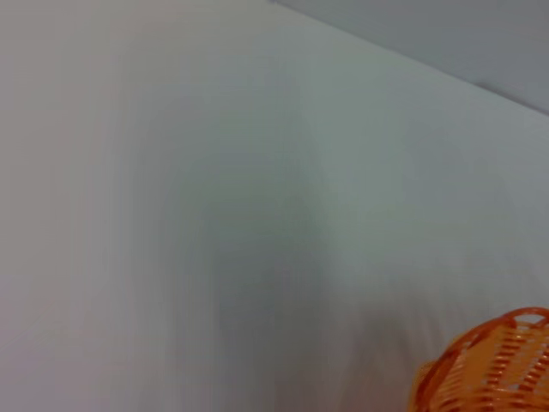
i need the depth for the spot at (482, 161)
About 414 mm from the camera.
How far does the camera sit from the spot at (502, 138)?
Around 449 mm.
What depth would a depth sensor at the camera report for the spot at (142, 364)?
232 mm.
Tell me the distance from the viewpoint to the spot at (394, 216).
About 328 mm from the camera.
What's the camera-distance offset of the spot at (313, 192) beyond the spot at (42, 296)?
Estimated 79 mm.
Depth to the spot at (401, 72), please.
I'd estimate 401 mm.
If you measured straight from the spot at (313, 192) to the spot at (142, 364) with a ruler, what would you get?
Roughly 132 mm in a straight line.
